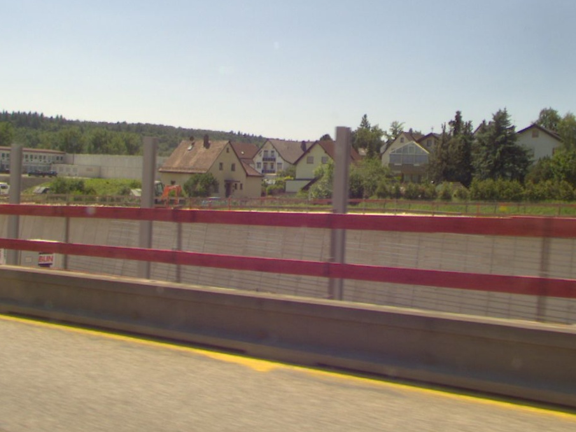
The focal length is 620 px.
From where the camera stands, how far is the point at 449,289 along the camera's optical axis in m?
32.2

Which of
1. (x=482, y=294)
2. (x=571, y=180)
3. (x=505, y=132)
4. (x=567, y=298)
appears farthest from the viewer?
(x=505, y=132)

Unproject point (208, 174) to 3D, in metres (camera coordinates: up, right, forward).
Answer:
(5.13, -9.93, 77.71)

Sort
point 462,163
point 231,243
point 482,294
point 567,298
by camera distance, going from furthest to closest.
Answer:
point 462,163, point 231,243, point 482,294, point 567,298

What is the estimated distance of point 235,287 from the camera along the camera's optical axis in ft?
128

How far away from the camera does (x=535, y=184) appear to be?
210 ft

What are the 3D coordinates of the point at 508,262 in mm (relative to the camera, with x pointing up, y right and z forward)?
(-2136, 10806, 30890)

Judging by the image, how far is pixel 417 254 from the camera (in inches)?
1312

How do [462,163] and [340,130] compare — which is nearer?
[340,130]

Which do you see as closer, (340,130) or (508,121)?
(340,130)

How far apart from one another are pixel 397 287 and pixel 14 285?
2795 centimetres

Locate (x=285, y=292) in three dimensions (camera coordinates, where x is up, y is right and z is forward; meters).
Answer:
(-4.29, -0.15, 37.08)

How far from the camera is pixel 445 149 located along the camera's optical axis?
75.6 metres

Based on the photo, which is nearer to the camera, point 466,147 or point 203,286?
point 203,286

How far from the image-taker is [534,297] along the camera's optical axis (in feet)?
98.4

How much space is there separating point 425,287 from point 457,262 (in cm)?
214

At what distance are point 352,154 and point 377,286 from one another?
75.7ft

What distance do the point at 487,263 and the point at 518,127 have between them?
45.1m

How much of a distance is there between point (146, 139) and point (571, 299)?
22681mm

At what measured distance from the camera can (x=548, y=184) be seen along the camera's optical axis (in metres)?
51.4

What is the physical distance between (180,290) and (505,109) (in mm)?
46886

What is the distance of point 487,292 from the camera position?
31179mm

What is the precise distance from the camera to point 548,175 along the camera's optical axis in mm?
61906
